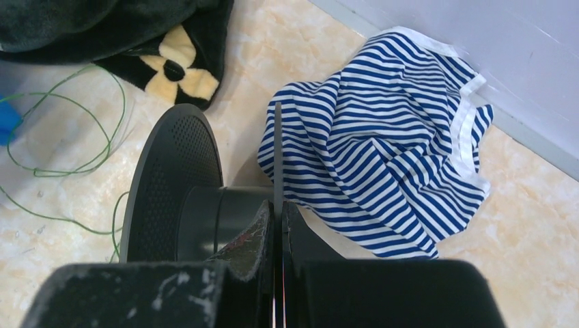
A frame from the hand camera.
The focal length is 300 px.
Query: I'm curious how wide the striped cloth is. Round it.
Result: about 22 cm
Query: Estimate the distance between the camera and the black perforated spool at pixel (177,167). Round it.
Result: about 19 cm
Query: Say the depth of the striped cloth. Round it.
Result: about 29 cm
